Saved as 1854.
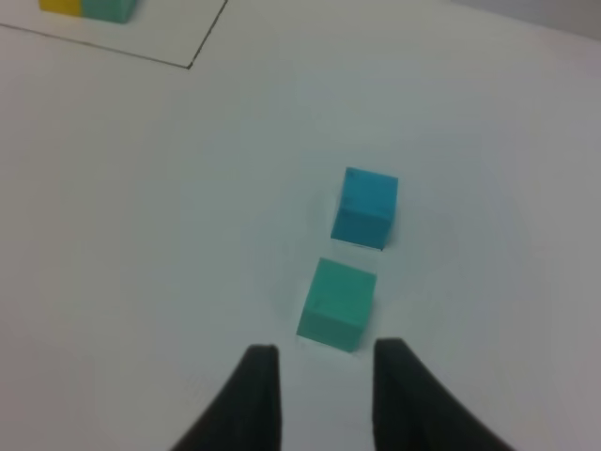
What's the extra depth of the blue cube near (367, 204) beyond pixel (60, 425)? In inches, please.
It's 3.2 inches deeper.

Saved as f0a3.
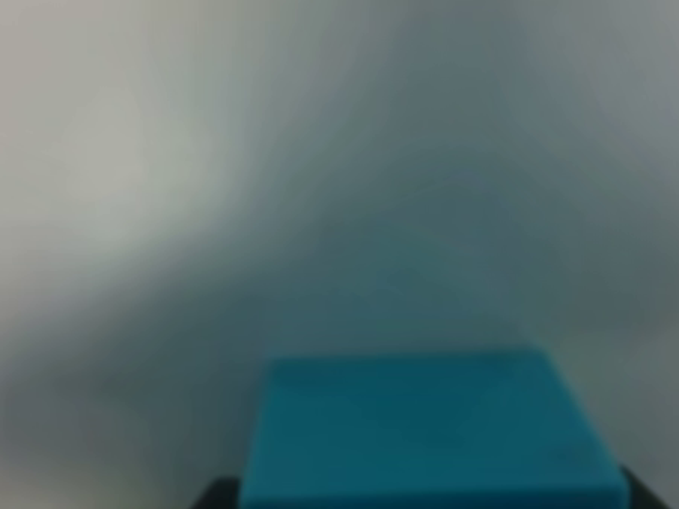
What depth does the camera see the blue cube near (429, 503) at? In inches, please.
4.0 inches, roughly.

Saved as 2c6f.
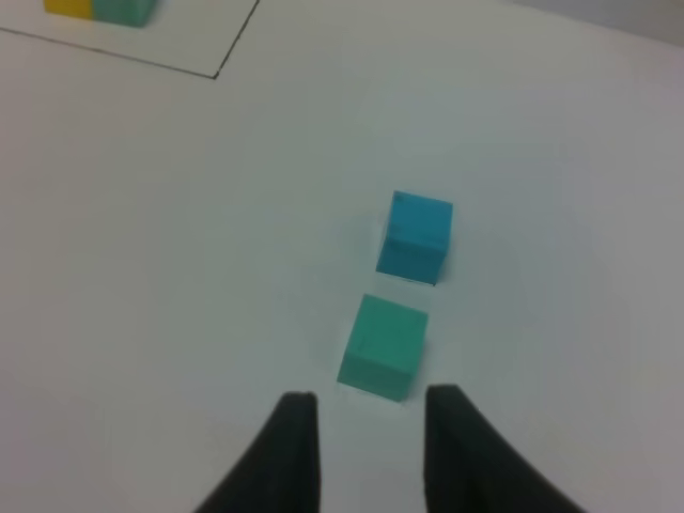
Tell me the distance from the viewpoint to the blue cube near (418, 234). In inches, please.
16.0 inches or so.

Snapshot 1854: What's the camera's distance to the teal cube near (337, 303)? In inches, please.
I'd say 14.1 inches.

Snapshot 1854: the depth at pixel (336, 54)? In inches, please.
I'd say 22.8 inches.

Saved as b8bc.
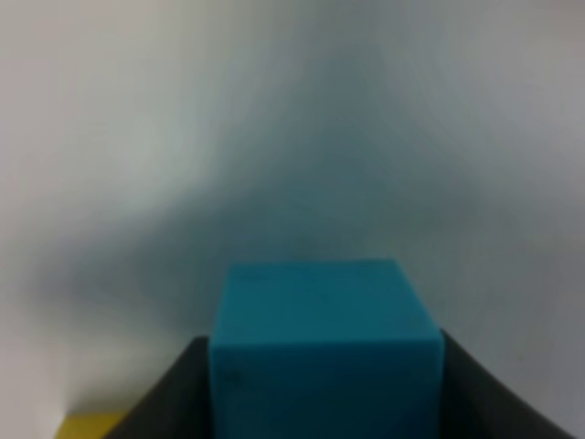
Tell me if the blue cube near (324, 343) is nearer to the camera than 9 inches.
Yes.

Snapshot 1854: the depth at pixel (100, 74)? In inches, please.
I'd estimate 20.2 inches.

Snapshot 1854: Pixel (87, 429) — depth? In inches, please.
The depth is 12.8 inches.

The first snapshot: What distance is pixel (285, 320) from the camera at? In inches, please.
It's roughly 15.2 inches from the lens.

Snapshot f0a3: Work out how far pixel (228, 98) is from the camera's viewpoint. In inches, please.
About 4.8 inches.

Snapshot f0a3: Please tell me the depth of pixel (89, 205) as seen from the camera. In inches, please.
Approximately 5.0 inches.

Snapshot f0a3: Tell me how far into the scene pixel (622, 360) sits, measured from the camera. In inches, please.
Approximately 5.2 inches.

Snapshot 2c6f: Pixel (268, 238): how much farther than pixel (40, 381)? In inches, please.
Pixel (268, 238) is 3.2 inches farther back.

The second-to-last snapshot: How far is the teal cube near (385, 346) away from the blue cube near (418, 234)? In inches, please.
They're about 3.3 inches apart.

